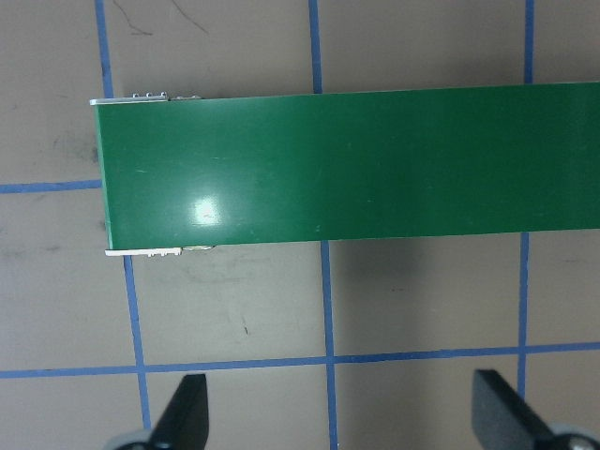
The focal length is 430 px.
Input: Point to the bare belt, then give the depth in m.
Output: (375, 158), 0.441 m
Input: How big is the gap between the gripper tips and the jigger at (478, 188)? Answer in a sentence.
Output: I can't tell, because I don't see any jigger.
